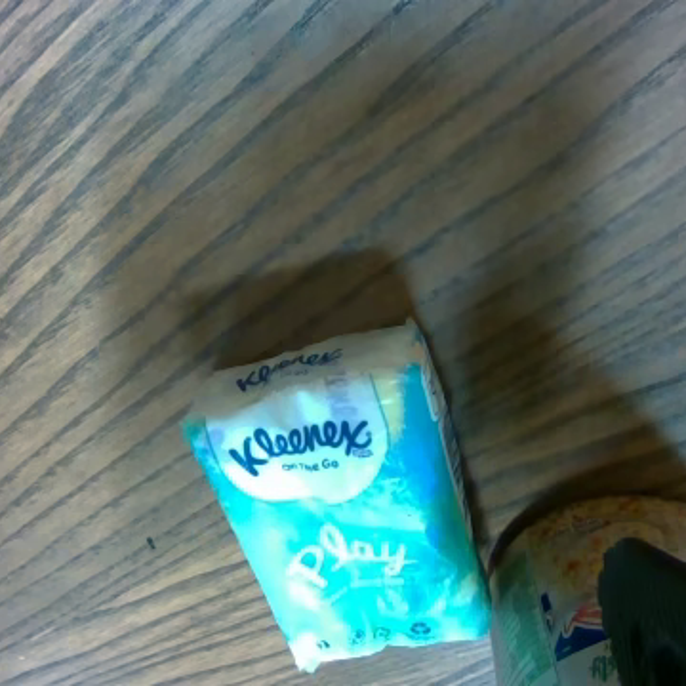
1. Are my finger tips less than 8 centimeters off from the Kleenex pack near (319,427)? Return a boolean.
True
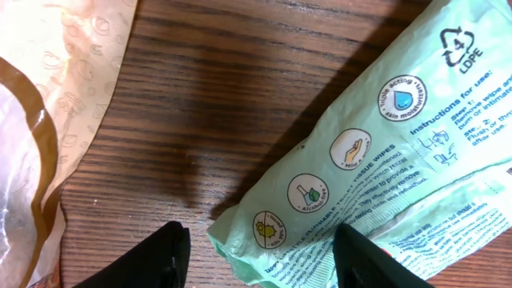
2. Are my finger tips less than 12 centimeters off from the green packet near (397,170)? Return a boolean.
True
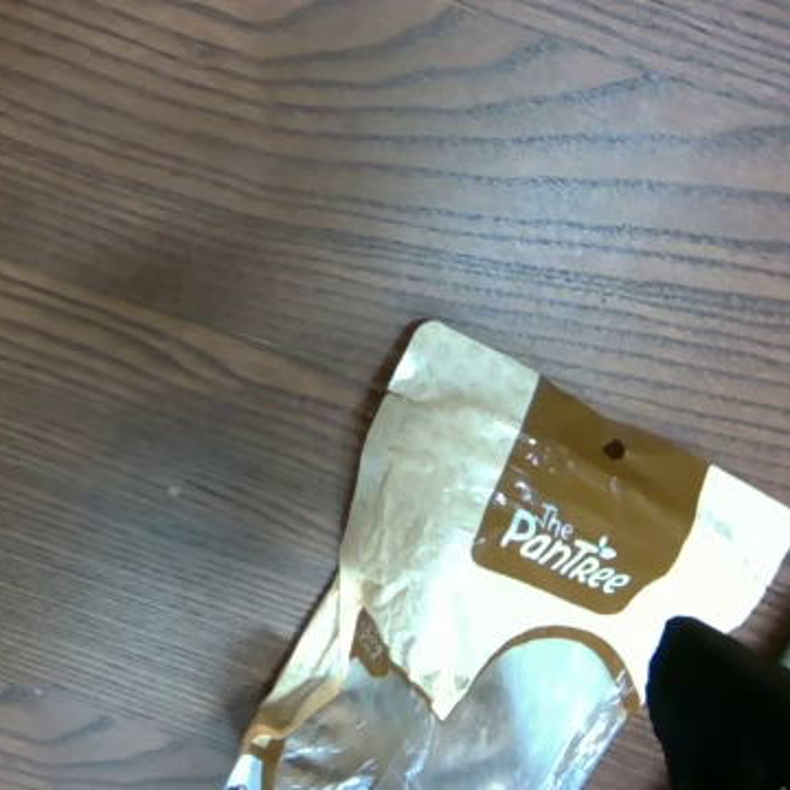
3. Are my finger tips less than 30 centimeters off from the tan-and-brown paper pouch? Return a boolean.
True
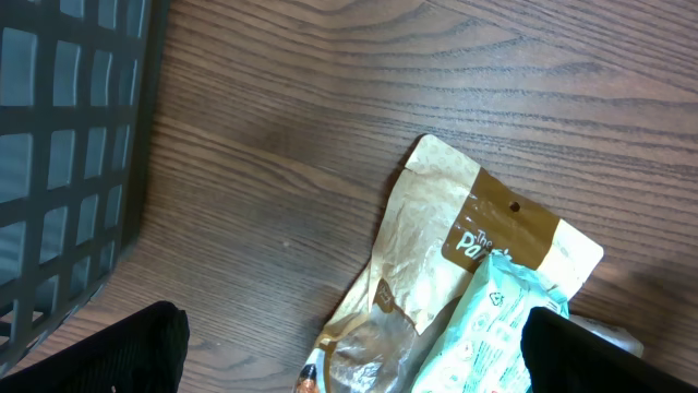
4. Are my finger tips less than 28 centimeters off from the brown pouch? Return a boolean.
True
